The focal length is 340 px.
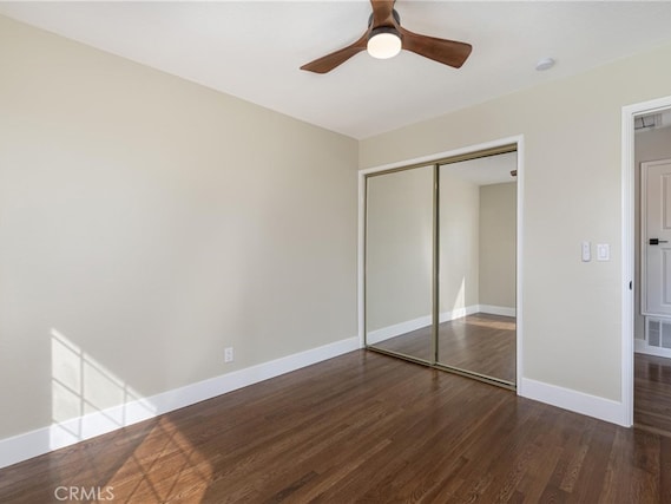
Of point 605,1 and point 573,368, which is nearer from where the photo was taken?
point 605,1

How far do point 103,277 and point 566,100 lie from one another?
11.9ft

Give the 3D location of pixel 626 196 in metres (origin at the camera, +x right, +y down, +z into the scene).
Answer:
(2.04, -0.39, 2.27)

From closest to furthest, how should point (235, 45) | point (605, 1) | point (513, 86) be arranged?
1. point (605, 1)
2. point (235, 45)
3. point (513, 86)

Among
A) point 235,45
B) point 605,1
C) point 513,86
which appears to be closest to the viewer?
point 605,1

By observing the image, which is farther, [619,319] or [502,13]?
[619,319]

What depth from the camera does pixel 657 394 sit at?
2.68m

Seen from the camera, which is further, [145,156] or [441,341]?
[441,341]

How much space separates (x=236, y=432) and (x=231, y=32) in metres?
2.59

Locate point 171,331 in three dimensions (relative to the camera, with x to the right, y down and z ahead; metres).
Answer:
(-1.25, 0.61, 2.64)

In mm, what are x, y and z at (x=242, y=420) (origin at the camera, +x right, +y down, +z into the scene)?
(-671, 1224, 2474)

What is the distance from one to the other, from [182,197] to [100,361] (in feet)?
4.19

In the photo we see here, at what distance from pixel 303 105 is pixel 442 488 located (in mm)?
3073

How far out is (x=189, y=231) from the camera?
8.95 ft

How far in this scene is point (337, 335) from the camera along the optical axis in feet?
12.7

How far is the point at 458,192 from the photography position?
11.8ft

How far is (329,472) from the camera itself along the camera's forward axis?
189 centimetres

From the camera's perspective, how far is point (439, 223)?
3556mm

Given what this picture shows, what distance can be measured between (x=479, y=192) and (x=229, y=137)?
2.50 metres

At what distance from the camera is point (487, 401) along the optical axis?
2.66 metres

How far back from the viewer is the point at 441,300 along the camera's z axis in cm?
367

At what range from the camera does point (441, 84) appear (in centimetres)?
269

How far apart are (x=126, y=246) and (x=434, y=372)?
2903 mm
